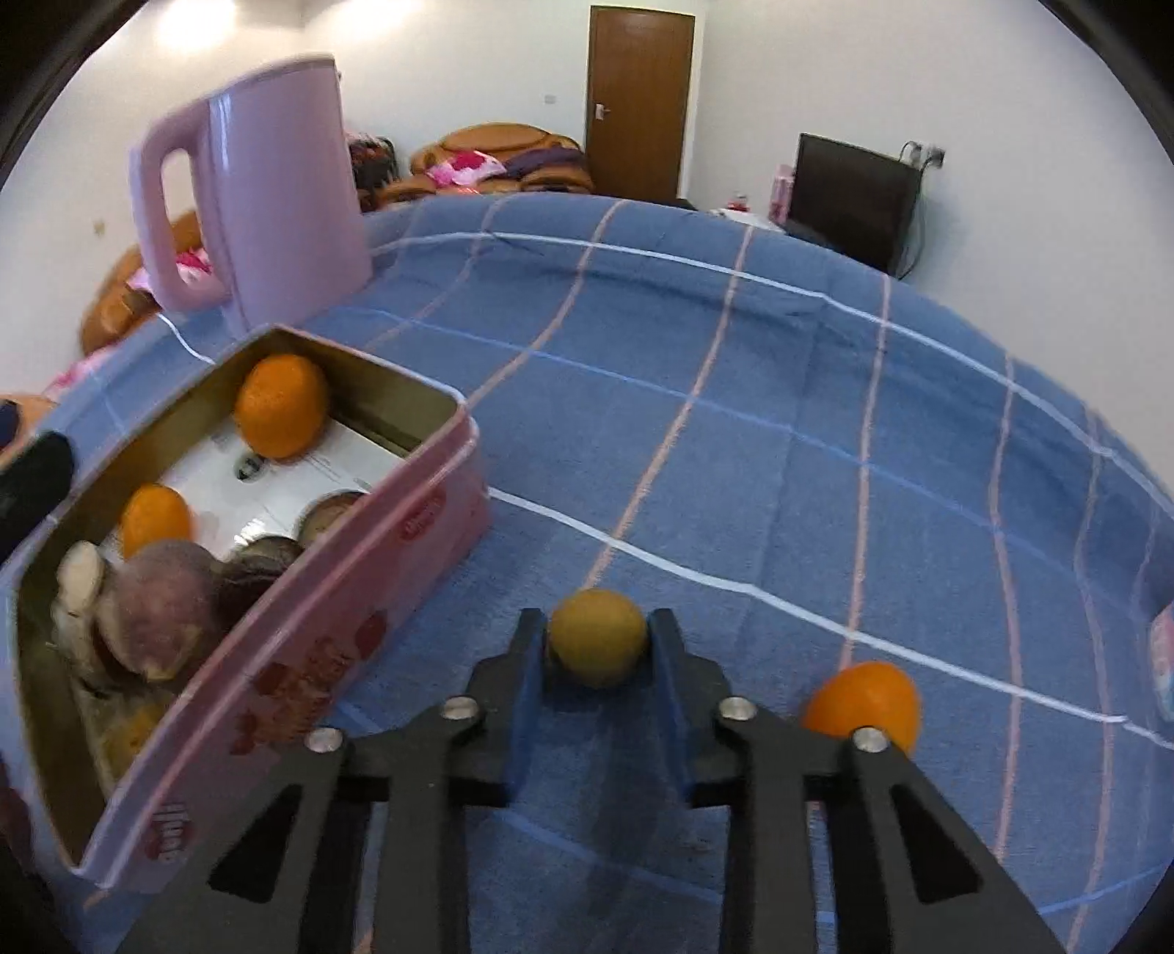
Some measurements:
<question>To carry something from the tall pink kettle over to the small yellow-brown fruit near (x=599, y=646), which direction in the camera image does the arm travel, right or left?</question>
<answer>right</answer>
<question>Tearing strips off a print of this image starting at its top, which of the small yellow-brown fruit near (x=599, y=646) or the tall pink kettle is torn away first?</question>
<answer>the tall pink kettle</answer>
<question>Suppose the tall pink kettle got nudged directly away from the small yellow-brown fruit near (x=599, y=646). Would it move to the left or right in the image?</question>
<answer>left</answer>
<question>A robot reported the small yellow-brown fruit near (x=599, y=646) as the less distant object compared with the tall pink kettle. Was that report accurate?</question>
<answer>yes</answer>
<question>If you moved straight from the lens to each object at the same pace, which trip, to the tall pink kettle or the small yellow-brown fruit near (x=599, y=646), would be quicker?</question>
<answer>the small yellow-brown fruit</answer>
